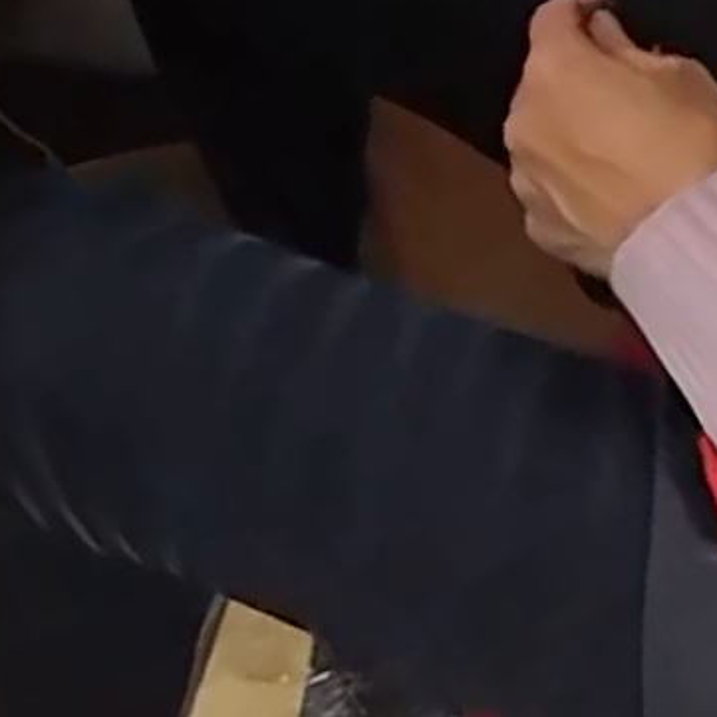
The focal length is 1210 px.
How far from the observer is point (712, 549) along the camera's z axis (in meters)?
0.345

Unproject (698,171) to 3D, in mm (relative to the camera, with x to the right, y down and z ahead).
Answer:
(102, -56, 363)

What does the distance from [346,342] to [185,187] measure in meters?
0.316

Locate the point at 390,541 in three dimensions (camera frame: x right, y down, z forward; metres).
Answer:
(0.009, 0.050, 0.343)

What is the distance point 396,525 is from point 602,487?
59 millimetres

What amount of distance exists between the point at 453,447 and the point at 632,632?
71mm

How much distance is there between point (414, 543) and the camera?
34.4 cm

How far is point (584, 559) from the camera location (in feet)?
1.138

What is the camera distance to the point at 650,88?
37.8 centimetres

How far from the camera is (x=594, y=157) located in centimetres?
37.8

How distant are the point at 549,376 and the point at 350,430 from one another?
6.7cm

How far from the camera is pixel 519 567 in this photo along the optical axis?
34.7cm

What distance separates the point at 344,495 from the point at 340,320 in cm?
5.3

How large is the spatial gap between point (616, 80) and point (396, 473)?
14.7 cm

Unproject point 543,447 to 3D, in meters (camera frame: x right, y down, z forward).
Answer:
(0.053, 0.025, 0.351)

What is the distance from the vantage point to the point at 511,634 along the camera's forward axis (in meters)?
0.348

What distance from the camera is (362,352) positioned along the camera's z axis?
1.164 feet

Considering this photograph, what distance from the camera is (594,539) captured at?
13.63 inches
